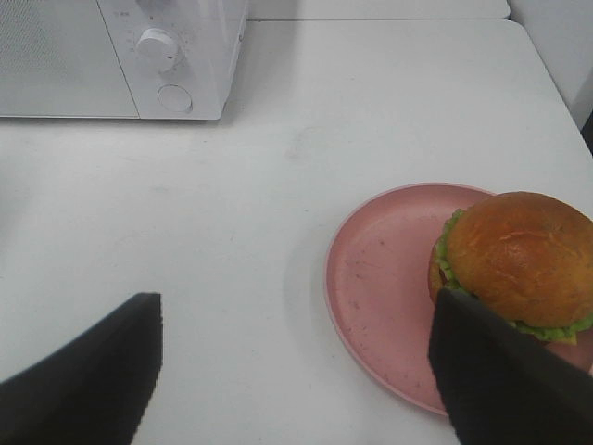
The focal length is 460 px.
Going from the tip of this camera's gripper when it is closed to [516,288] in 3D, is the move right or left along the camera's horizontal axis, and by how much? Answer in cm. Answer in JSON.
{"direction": "right", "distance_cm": 14.0}

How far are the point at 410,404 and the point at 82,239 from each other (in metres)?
0.32

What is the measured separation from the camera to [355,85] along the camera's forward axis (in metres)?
0.58

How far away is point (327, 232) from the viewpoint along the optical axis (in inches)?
17.18

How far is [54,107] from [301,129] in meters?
0.28

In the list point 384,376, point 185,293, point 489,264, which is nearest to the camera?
point 489,264

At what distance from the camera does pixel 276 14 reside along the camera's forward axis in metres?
0.70

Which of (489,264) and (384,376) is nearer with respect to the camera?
(489,264)

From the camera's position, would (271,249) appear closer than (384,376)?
No

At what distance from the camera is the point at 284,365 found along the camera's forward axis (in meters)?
0.36

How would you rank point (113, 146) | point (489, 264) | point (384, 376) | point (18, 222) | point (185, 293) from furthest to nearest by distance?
point (113, 146), point (18, 222), point (185, 293), point (384, 376), point (489, 264)

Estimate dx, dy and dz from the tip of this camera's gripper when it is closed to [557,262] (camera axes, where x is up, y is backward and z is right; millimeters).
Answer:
(-5, -169, 161)

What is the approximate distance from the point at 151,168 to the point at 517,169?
1.261ft

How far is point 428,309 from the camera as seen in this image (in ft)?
1.23

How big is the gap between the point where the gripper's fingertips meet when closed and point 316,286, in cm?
28.3

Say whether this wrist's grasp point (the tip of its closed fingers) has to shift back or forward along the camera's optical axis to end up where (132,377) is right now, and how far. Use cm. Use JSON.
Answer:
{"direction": "back", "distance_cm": 2.1}

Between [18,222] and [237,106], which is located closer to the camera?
[18,222]

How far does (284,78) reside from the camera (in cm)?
59.5

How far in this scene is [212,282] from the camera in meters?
0.41

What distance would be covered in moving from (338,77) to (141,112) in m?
0.25

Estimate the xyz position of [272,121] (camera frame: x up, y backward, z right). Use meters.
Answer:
(0.097, -0.542, -0.028)

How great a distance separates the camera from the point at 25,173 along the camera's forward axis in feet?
1.64

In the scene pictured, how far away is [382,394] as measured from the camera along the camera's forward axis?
0.34 m

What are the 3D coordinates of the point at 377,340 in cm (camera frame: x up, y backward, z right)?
(-10.5, -35.9, 6.3)

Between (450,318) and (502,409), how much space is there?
0.081 feet

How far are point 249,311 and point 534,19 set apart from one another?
0.55m

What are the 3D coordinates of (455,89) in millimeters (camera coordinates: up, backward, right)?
(141, -569, 194)
